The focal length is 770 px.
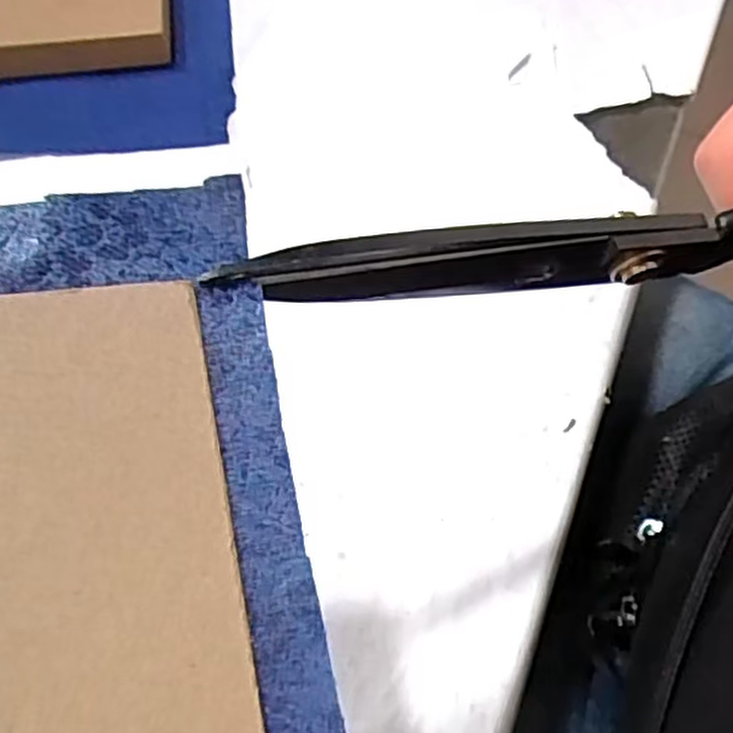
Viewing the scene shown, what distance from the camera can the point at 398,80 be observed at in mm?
400

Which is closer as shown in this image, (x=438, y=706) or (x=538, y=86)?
(x=438, y=706)

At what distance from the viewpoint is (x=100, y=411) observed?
15.0 centimetres

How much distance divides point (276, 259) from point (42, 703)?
9.3 cm

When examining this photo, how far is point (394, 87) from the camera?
0.400 meters

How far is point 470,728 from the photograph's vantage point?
0.898 ft

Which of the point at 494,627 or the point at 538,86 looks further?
the point at 538,86

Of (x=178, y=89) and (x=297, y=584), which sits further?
(x=178, y=89)

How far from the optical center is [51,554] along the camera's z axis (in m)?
0.142

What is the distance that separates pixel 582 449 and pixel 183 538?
0.691 ft

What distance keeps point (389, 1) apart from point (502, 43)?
6.6cm

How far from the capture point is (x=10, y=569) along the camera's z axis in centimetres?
13.9

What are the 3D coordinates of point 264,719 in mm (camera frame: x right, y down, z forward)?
(-19, 66, 147)

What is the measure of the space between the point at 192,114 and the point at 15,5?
0.110m

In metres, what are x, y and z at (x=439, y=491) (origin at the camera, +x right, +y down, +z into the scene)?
(0.029, 0.050, 0.309)

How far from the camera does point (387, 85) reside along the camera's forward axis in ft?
1.317

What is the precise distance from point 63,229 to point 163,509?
0.059 m

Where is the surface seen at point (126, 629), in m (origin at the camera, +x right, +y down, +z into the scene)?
(-0.044, 0.048, 0.143)

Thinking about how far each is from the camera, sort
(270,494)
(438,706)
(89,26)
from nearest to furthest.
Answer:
(270,494)
(438,706)
(89,26)

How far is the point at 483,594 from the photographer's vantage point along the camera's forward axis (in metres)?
0.293

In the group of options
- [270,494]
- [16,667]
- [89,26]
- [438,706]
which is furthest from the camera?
[89,26]

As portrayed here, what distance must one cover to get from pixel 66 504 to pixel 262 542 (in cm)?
3.7

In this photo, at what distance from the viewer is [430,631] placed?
0.288 metres
